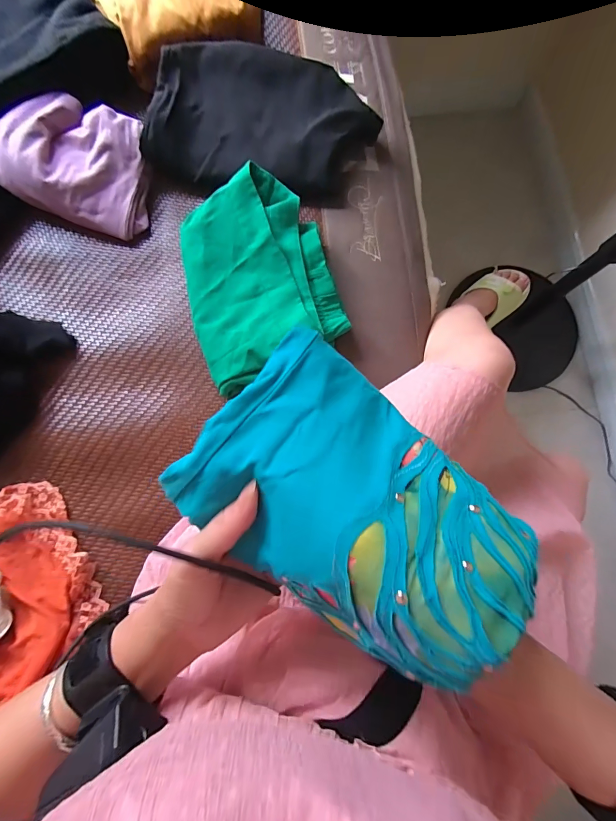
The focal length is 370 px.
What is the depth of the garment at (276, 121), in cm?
49.6
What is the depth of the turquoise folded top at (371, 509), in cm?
21.3
